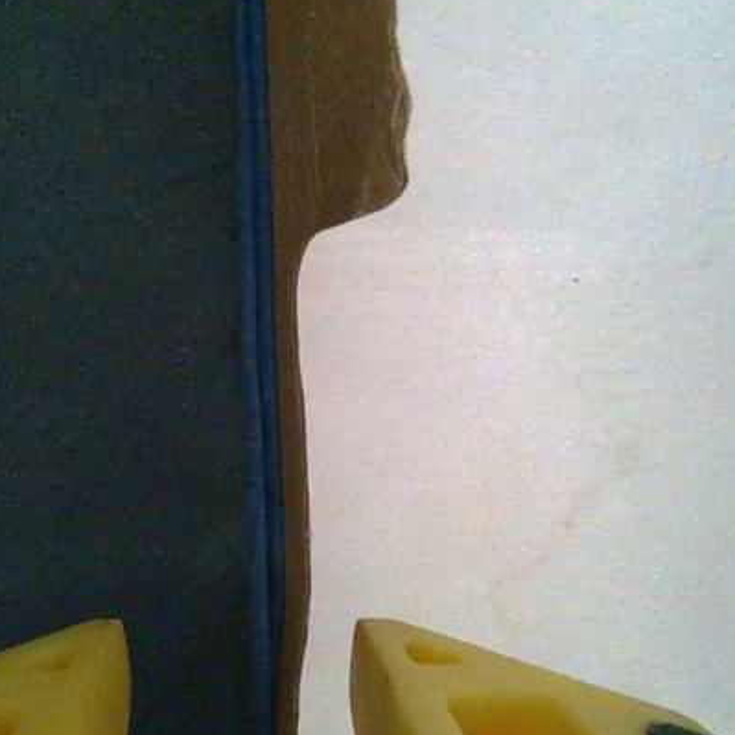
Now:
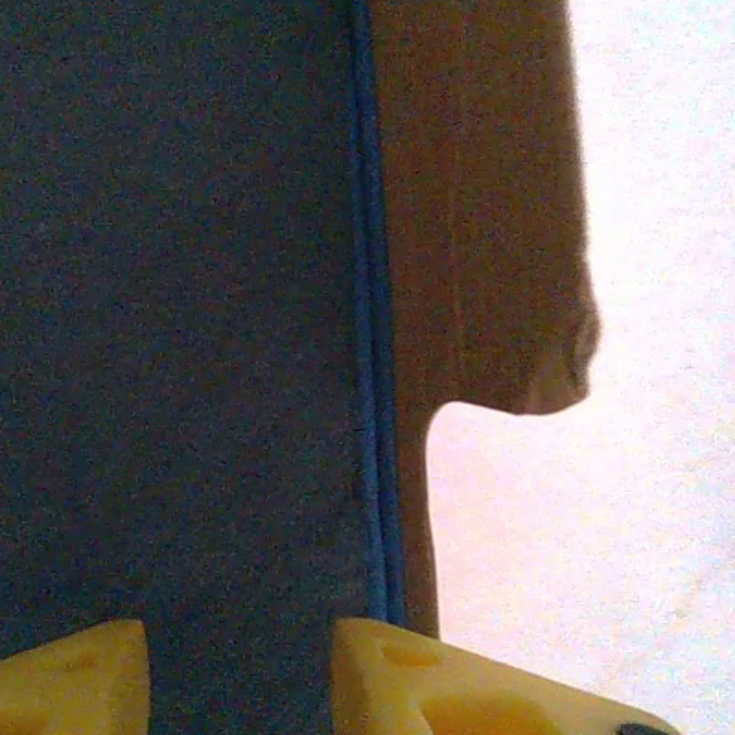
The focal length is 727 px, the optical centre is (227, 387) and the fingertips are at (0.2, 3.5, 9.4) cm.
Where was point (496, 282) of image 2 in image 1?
[335, 73]
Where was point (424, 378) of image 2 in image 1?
[293, 217]
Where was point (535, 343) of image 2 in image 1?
[363, 134]
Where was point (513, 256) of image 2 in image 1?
[345, 35]
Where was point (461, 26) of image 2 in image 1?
out of view
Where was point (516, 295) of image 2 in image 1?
[349, 83]
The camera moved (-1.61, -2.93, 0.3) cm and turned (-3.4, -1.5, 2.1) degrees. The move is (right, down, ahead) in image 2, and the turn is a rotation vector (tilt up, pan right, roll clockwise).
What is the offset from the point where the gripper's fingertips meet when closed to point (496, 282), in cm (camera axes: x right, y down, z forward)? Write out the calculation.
Same point in image 1: (335, 73)
Lens distortion: small
Corrected for the turn = (335, 73) rotated by (3.4, 1.5, -2.1) degrees = (345, 15)
Shift in y = 15 - 282 = -267 px
Pixels from centre = 15 - 387 = -372 px
Depth = (focal length · move down - pixels from centre · move ahead) / shift = (727 · (-2.93) - (-372) · 0.3) / (-267) = (-2130.11 - (-111.6)) / (-267) = -2018.51 / (-267) = 7.6 cm
Right of the camera = (x - centre x) · depth / focal length = (496 - 227) · 7.6 / 727 = 2.8 cm
Down from the camera = (y - centre y) · depth / focal length = (282 - 387) · 7.6 / 727 = -1.1 cm
Offset = (right, down, depth) - fingertips = (2.8, -1.1, 7.6) - (0.2, 3.5, 9.4) = (2.6, -4.6, -1.8) cm
Between the fingers? no
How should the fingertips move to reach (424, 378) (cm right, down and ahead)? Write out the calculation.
Same point in image 1: (293, 217)
Lens distortion: small
Corrected for the turn = (293, 217) rotated by (3.4, 1.5, -2.1) degrees = (306, 168)
Shift in y = 168 - 378 = -210 px
Pixels from centre = 168 - 387 = -219 px
Depth = (focal length · move down - pixels from centre · move ahead) / shift = (727 · (-2.93) - (-219) · 0.3) / (-210) = (-2130.11 - (-65.7)) / (-210) = -2064.41 / (-210) = 9.8 cm
Right of the camera = (x - centre x) · depth / focal length = (424 - 227) · 9.8 / 727 = 2.7 cm
Down from the camera = (y - centre y) · depth / focal length = (378 - 387) · 9.8 / 727 = -0.1 cm
Offset = (right, down, depth) - fingertips = (2.7, -0.1, 9.8) - (0.2, 3.5, 9.4) = (2.5, -3.6, 0.4) cm
Between the fingers? no
